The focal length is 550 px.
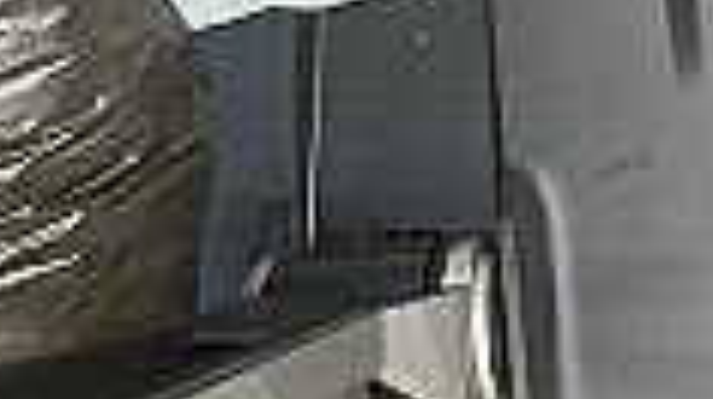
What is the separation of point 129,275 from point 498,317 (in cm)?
22.5

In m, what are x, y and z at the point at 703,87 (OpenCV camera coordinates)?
(0.250, -0.081, 0.372)

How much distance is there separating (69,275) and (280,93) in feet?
0.980

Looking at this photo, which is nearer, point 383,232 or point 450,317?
point 450,317

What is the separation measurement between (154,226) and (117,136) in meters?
0.048

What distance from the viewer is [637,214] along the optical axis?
0.380m

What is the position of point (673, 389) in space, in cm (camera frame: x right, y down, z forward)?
(21.9, 13.2, 35.5)

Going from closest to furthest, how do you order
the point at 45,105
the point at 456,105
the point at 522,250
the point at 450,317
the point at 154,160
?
the point at 45,105
the point at 154,160
the point at 450,317
the point at 522,250
the point at 456,105

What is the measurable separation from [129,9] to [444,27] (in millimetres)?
292

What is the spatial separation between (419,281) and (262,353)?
0.158 metres

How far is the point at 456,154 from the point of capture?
1.512 ft

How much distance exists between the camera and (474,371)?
1.038 ft

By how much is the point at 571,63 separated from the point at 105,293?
0.351m

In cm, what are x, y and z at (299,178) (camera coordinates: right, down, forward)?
(-5.1, -1.9, 50.7)

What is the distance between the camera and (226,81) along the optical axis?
551 mm

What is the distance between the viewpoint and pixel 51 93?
0.242m

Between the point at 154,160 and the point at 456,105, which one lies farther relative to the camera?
the point at 456,105

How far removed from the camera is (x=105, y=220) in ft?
0.871

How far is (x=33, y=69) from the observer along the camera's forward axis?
239 millimetres

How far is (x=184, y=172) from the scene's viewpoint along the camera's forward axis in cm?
29.3

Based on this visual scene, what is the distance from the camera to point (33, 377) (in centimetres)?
19.6

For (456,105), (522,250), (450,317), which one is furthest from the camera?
(456,105)

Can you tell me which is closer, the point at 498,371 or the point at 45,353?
the point at 45,353
